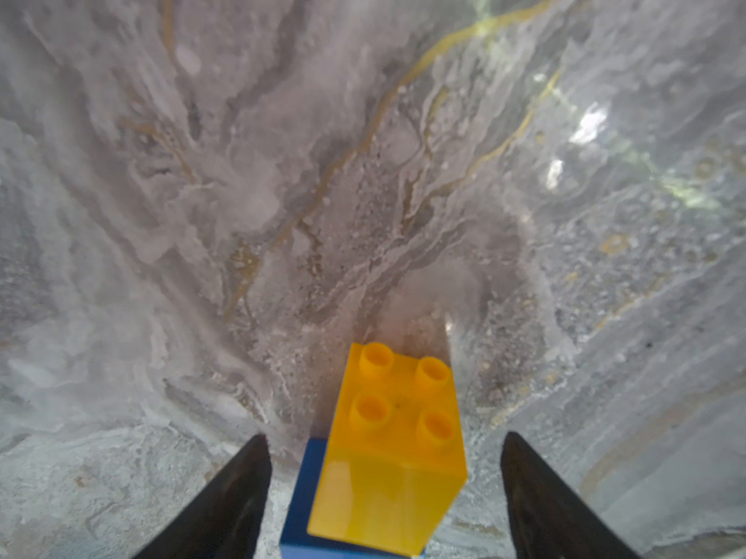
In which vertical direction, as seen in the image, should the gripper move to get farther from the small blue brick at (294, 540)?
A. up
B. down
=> A
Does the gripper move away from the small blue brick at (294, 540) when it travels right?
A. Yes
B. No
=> A
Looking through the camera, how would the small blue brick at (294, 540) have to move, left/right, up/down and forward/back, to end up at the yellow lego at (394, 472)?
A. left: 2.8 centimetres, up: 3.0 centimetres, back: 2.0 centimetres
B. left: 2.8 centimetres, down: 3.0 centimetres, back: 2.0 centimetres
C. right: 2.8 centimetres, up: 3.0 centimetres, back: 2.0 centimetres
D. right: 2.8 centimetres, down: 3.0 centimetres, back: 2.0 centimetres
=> C
